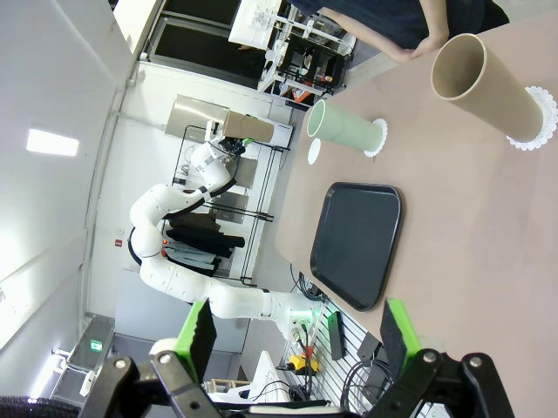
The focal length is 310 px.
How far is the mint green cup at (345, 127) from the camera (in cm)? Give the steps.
Real size ≈ 7.4 cm
Edge pixels: (341, 144), (349, 112)
Size in the image = √((349 − 341)² + (144 − 112)²) = 33 px
Distance from the camera = focal length × real size ÷ size in the image = 310 × 7.4 ÷ 33 = 69.5 cm
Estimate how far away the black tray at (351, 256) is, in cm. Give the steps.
Real size ≈ 26.5 cm
Edge pixels: (341, 297), (369, 185)
Size in the image = √((369 − 341)² + (297 − 185)²) = 115 px
Distance from the camera = focal length × real size ÷ size in the image = 310 × 26.5 ÷ 115 = 71.4 cm
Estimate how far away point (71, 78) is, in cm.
244.4
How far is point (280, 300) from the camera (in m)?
1.097
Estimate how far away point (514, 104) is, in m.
0.266
